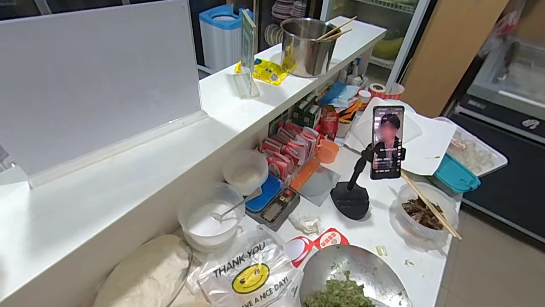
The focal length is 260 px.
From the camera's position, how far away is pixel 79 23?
347 mm

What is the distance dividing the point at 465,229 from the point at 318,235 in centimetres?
144.7

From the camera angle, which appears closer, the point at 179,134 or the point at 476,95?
the point at 179,134

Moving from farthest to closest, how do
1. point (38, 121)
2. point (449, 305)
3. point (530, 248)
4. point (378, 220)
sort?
point (530, 248) > point (449, 305) > point (378, 220) > point (38, 121)

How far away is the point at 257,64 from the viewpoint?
0.735 metres

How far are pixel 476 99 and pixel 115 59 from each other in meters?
1.614

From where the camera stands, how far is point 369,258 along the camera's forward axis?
611 millimetres

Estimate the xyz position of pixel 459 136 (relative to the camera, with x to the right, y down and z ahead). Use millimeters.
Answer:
(718, -67, 1013)

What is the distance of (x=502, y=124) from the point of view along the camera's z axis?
1393mm

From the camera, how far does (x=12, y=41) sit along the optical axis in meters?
0.310

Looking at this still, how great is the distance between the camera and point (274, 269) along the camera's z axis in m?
0.608

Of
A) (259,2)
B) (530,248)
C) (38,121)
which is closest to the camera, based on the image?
(38,121)

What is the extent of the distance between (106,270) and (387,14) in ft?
6.888

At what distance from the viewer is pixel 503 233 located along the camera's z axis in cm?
161.7

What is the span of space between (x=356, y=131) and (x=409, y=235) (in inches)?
15.63

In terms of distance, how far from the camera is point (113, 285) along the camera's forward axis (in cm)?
52.4

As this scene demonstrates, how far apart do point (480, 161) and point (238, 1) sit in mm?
2119

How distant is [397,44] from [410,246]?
5.314 feet

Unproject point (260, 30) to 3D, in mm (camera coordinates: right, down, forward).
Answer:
(-104, -1065, 2275)

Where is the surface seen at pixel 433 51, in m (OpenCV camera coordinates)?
(1.037, -0.655, 1.697)

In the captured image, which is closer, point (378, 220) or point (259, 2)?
point (378, 220)

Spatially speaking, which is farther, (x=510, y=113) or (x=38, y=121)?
(x=510, y=113)

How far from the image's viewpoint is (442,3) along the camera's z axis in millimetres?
1504
